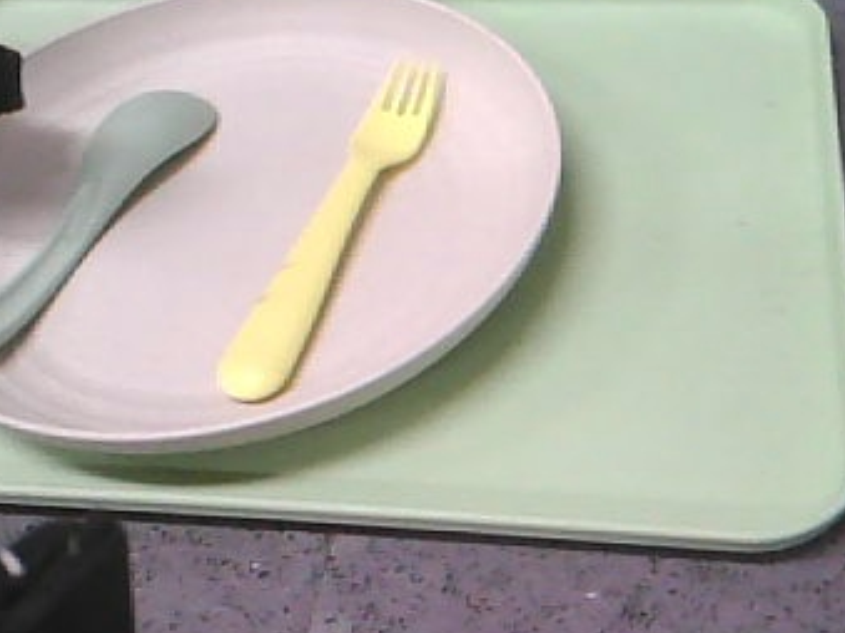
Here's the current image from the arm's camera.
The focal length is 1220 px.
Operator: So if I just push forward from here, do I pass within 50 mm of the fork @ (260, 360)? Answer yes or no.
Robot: no
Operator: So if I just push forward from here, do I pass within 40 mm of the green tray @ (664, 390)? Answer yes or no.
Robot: no
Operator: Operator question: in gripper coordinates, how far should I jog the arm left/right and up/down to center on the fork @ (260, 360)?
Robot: The in-plane displacement from the gripper axis to the fork @ (260, 360) amounts to 8 cm left and 9 cm down.
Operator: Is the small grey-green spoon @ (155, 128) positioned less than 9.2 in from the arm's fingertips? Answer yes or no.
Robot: no
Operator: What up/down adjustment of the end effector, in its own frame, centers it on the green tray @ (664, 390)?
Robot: The up/down offset of the green tray @ (664, 390) from the tool axis, in the gripper's own frame, is 9 cm down.
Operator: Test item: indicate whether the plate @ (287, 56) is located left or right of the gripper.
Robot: The answer is left.
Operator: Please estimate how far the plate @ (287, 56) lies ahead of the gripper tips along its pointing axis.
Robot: 39 cm along the approach axis.
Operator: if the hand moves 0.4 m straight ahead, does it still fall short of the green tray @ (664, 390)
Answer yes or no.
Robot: no
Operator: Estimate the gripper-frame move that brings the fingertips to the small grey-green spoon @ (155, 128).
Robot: You'd move 13 cm left, 4 cm down and 34 cm forward.
